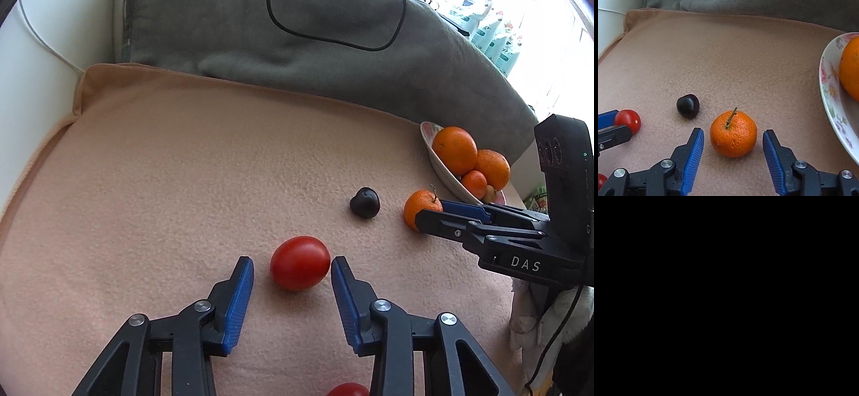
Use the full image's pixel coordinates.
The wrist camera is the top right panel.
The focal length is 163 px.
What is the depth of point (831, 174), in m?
0.068
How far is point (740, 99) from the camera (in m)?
0.159
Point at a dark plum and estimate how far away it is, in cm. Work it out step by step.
Position in the image: (688, 106)
Edges: (685, 95), (691, 119)
Span in pixels = √((691 - 685)² + (119 - 95)²) = 25 px
True span ≈ 2.4 cm
Distance from the camera = focal length × true span / span in pixels = 163 × 2.4 / 25 = 15.6 cm
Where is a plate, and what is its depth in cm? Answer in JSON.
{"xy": [829, 94], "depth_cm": 11.5}
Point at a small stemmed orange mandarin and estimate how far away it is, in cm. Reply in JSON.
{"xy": [733, 134], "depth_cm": 11.0}
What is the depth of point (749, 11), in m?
0.215
